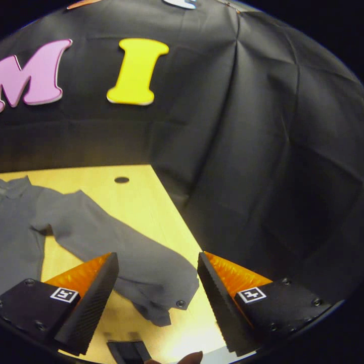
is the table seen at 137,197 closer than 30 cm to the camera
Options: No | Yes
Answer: No
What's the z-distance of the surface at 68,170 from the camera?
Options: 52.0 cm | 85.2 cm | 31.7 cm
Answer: 52.0 cm
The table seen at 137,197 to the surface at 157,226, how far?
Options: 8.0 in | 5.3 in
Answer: 5.3 in
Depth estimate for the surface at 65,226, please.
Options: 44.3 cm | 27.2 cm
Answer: 27.2 cm
